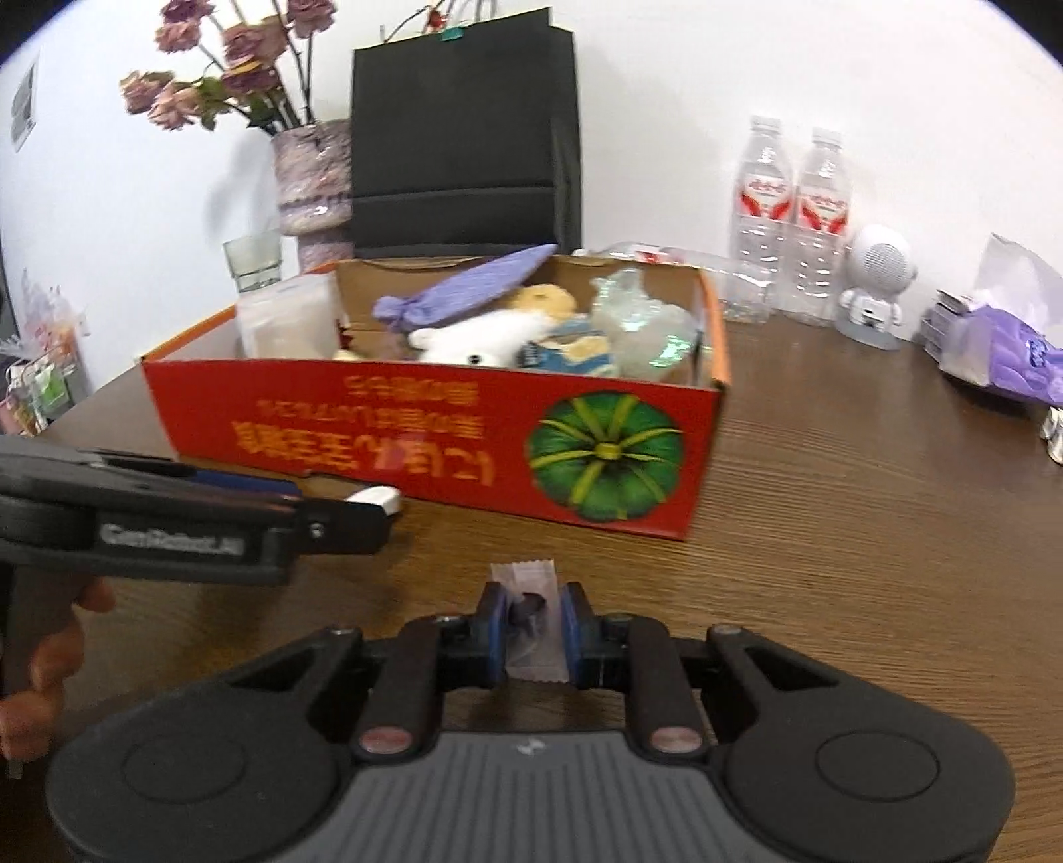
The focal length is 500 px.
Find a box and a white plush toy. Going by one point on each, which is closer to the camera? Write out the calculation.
Box: pixel (606, 453), depth ≈ 18.4 cm
White plush toy: pixel (489, 340), depth ≈ 28.2 cm
Depths: 18.4 < 28.2
Answer: box
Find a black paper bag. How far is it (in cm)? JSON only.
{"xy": [466, 127], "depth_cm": 41.7}
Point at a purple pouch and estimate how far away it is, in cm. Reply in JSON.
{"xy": [459, 295], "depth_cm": 34.3}
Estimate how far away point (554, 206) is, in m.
0.440
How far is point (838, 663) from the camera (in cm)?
14.7
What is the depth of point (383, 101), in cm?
41.9
